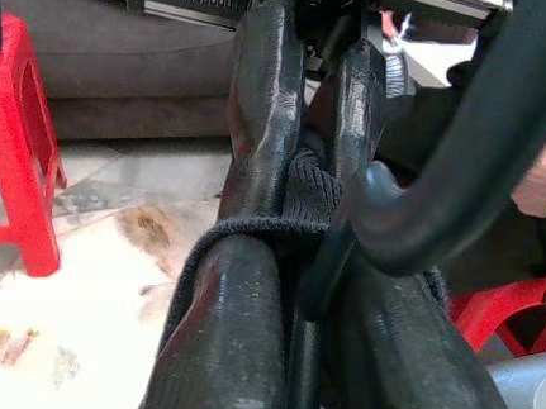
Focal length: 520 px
Between the spot at [72, 332] and the spot at [359, 328], how far is it (inches)?
=> 37.4 inches
From this vantage point, how far off is the spot at [513, 390] (inches)?
=> 10.9 inches
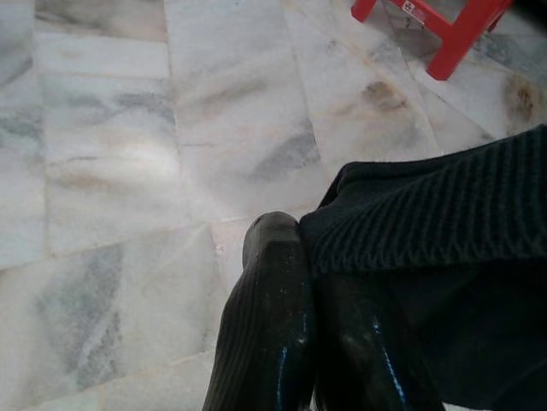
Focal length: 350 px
Between the spot at [120, 139] and the spot at [481, 90], how far is it (inches)?
=> 35.7 inches
From this vantage point, how far off is the spot at [481, 90] (inches)?
=> 35.4 inches
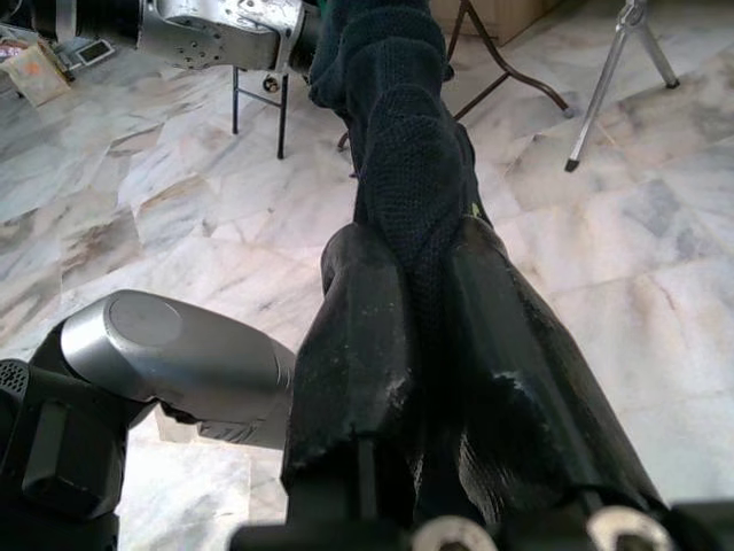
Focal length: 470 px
Between the spot at [198, 260] and the spot at [213, 246], how far is it (inches)?
=> 2.4 inches
From this vantage point, how far off is the spot at [87, 408] (inches)?
=> 10.1 inches
